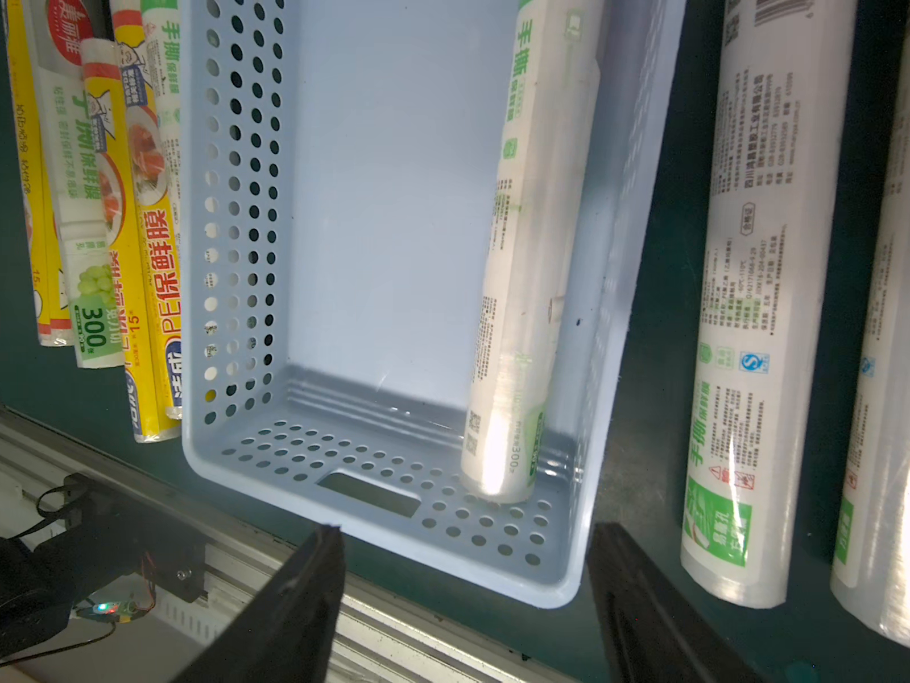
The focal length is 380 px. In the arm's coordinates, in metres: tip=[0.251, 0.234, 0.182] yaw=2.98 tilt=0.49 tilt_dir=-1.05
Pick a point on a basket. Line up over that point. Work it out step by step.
Basket: pixel (342, 103)
Where the gripper would land: (542, 406)
Error right in the picture ≈ -0.146 m
Error up in the picture ≈ 0.187 m
Picture right, in the arm's axes = (cos(yaw), sin(yaw)) = (cos(2.98), sin(2.98)) = (-0.987, 0.161)
Picture up, in the arm's axes = (-sin(yaw), cos(yaw)) = (-0.161, -0.987)
Move = error right · picture right + error up · picture up = -0.146 · (-0.987, 0.161) + 0.187 · (-0.161, -0.987) = (0.114, -0.208) m
New position = tip + move = (0.251, 0.234) + (0.114, -0.208) = (0.365, 0.026) m
Length of the move = √(0.114² + (-0.208)²) = 0.237 m
Lined up already (within 0.02 m)? 0.237 ≥ 0.02, so no
